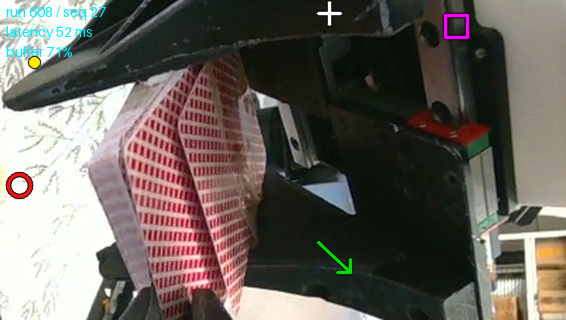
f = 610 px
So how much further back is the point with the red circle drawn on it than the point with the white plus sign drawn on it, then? Approximately 22.2 cm
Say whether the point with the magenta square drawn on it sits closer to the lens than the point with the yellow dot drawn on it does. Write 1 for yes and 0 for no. 1
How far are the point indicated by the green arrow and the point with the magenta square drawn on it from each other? Approximately 7.3 cm
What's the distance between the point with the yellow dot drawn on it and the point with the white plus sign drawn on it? Approximately 30.5 cm
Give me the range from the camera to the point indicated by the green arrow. Approximately 17.8 cm
